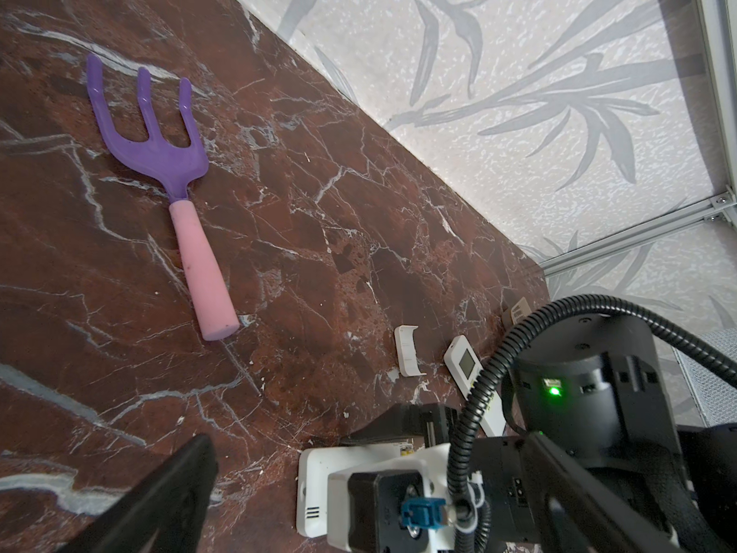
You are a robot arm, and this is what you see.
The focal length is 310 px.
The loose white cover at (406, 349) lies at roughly fourteen inches from the camera.
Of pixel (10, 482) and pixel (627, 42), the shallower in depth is pixel (10, 482).
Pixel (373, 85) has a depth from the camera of twenty inches.
